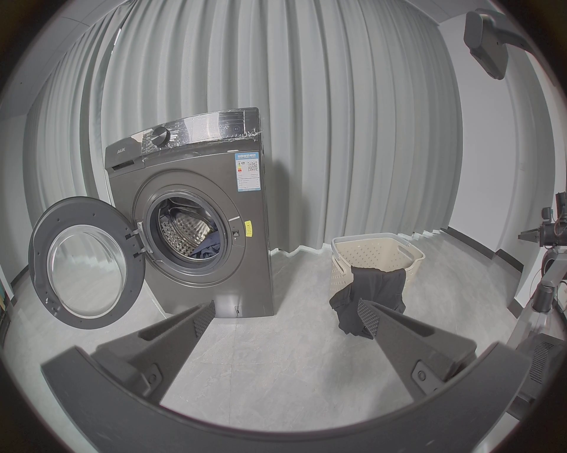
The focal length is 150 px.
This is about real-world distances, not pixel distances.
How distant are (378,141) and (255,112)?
1.078 metres

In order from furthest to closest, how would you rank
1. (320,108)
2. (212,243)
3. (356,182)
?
(356,182) > (320,108) > (212,243)

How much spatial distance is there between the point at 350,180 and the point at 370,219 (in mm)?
420

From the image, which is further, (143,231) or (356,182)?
(356,182)

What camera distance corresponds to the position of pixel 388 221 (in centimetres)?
126.4

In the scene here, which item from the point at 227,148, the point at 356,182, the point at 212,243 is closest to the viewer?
the point at 227,148

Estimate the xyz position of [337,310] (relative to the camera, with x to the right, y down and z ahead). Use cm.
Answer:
(21.2, 33.4, 53.7)

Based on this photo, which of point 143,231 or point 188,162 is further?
point 143,231

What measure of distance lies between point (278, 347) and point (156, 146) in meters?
0.848

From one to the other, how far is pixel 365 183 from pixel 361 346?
104.5 centimetres

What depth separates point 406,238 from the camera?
51.96 inches

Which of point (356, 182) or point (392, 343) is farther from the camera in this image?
point (356, 182)

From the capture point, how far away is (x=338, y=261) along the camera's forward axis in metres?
0.567

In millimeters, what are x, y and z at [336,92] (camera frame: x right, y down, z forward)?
(352, -894, 779)

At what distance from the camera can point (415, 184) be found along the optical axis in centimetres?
112.3

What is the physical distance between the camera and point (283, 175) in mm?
971

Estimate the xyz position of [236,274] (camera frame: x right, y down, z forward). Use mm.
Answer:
(-174, 181, 547)

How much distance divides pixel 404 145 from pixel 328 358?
5.053 ft

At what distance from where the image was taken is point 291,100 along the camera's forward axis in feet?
2.513

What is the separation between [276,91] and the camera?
767 mm

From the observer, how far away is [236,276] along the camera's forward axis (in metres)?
0.552

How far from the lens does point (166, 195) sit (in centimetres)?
41.1

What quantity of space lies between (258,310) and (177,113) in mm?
1287
